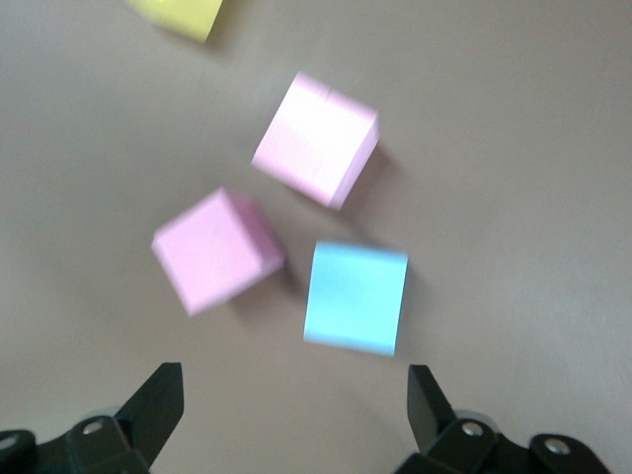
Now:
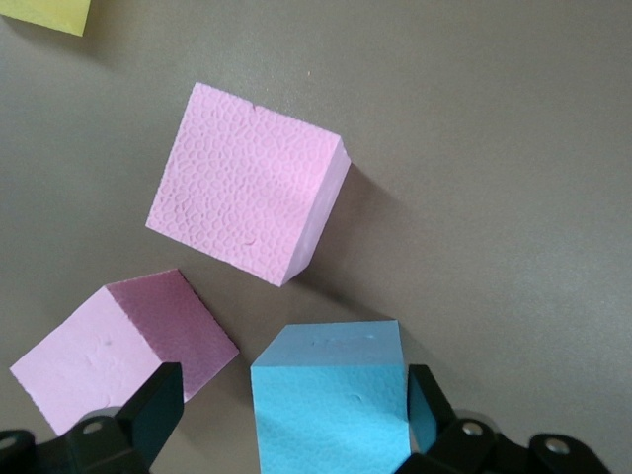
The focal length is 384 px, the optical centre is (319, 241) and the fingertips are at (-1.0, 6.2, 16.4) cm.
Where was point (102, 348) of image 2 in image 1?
[214, 231]
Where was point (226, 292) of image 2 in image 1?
[283, 217]
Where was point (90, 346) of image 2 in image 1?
[207, 228]
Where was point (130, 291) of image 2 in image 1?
[234, 197]
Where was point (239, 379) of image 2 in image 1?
[285, 279]
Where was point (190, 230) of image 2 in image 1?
[281, 161]
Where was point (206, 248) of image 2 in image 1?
[289, 173]
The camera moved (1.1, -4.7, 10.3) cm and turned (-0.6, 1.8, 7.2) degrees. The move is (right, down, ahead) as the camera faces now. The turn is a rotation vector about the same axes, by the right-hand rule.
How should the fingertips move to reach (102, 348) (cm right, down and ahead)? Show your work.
Same point in image 1: (214, 231)
Lens distortion: small
With the camera's turn undone = (214, 231) rotated by (0.6, -1.8, -7.2) degrees = (200, 241)
Shift in y = 241 - 348 = -107 px
Pixels from centre = 241 - 241 = 0 px
Depth = (focal length * move down - pixels from centre * move ahead) / shift = (384 * (-4.7) - 0 * 10.3) / (-107) = (-1804.8 - 0) / (-107) = -1804.8 / (-107) = 16.9 cm
Right of the camera = (x - centre x) * depth / focal length = (102 - 319) * 16.9 / 384 = -9.6 cm
Down from the camera = (y - centre y) * depth / focal length = (348 - 241) * 16.9 / 384 = 4.7 cm
Offset = (right, down, depth) - fingertips = (-9.6, 4.7, 16.9) - (-1.0, 6.2, 16.4) = (-8.6, -1.5, 0.5) cm
Would the fingertips close on that exact spot? no
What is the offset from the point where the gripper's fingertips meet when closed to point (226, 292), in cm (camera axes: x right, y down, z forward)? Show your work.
Same point in image 1: (283, 217)
Lens distortion: small
With the camera's turn undone = (283, 217) rotated by (0.6, -1.8, -7.2) degrees = (268, 218)
Shift in y = 218 - 292 = -74 px
Pixels from centre = 218 - 241 = -23 px
Depth = (focal length * move down - pixels from centre * move ahead) / shift = (384 * (-4.7) - (-23) * 10.3) / (-74) = (-1804.8 - (-236.9)) / (-74) = -1567.9 / (-74) = 21.2 cm
Right of the camera = (x - centre x) * depth / focal length = (226 - 319) * 21.2 / 384 = -5.1 cm
Down from the camera = (y - centre y) * depth / focal length = (292 - 241) * 21.2 / 384 = 2.8 cm
Offset = (right, down, depth) - fingertips = (-5.1, 2.8, 21.2) - (-1.0, 6.2, 16.4) = (-4.1, -3.4, 4.8) cm
Would the fingertips close on that exact spot? no
